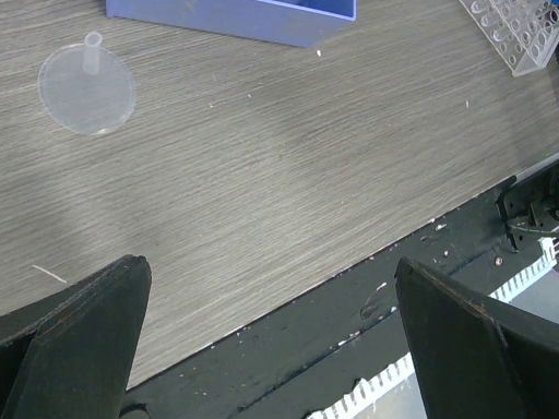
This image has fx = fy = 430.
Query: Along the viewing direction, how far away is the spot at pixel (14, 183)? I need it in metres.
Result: About 0.281 m from the camera.
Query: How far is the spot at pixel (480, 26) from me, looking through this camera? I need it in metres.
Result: Approximately 0.465 m.
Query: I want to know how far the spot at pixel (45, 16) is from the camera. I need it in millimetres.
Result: Around 290 mm.
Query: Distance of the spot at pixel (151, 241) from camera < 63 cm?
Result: Yes
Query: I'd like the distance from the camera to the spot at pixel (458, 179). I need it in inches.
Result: It's about 17.8 in away.
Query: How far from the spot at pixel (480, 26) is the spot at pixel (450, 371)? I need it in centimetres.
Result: I'd say 46.9 cm.
